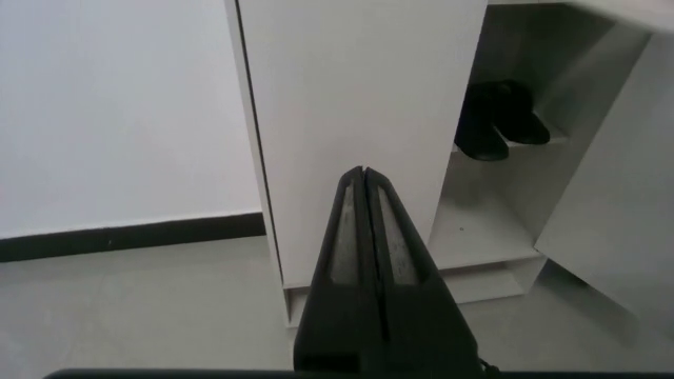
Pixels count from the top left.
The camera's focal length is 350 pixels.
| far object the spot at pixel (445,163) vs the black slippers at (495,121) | the black slippers at (495,121) |
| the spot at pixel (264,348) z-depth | 74.9 centimeters |
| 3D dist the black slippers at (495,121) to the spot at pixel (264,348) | 67.5 centimeters |
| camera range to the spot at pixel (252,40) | 37.1 centimeters |
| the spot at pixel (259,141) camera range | 44.9 centimeters |
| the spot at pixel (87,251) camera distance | 90.9 centimeters |
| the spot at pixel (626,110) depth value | 52.5 centimeters |
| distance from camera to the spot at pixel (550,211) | 70.8 centimeters |
